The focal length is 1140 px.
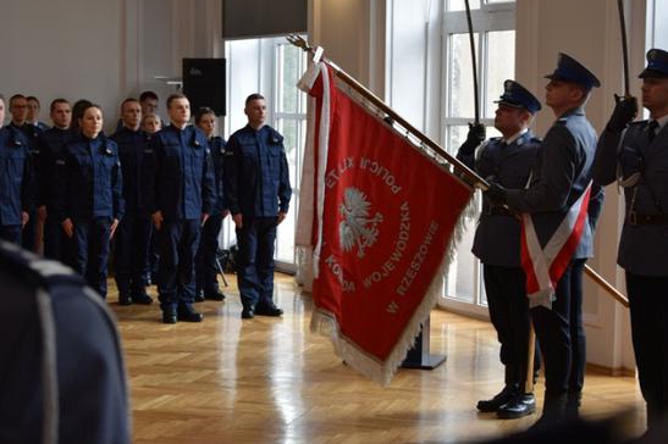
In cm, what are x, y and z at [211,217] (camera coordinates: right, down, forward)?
(-92, -3, 856)

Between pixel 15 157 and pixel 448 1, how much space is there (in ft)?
10.8

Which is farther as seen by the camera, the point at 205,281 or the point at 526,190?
the point at 205,281

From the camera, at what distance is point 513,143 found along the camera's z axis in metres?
5.18

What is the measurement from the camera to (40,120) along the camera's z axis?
33.9 ft

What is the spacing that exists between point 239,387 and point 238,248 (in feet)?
7.79

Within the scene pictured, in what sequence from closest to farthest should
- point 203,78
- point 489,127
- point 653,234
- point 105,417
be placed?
1. point 105,417
2. point 653,234
3. point 489,127
4. point 203,78

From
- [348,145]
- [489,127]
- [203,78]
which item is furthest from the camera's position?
[203,78]

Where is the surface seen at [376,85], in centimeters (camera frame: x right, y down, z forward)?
(31, -98, 817)

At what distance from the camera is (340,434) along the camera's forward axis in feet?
15.5

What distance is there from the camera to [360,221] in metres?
5.01

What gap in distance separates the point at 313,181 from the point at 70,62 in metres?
6.28

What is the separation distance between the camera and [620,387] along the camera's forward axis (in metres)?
5.70

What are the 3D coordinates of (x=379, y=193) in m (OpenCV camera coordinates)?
(0.20, -0.13, 5.03)

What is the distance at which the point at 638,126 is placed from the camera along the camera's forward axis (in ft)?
14.7

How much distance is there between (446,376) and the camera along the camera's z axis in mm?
5989

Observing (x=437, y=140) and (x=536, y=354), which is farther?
(x=437, y=140)

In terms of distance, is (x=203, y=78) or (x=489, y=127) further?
(x=203, y=78)

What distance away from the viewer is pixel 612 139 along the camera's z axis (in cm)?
445

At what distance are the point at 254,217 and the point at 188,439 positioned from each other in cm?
333

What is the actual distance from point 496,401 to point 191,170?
340cm

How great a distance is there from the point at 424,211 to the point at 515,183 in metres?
0.46

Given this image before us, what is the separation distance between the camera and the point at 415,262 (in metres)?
4.98
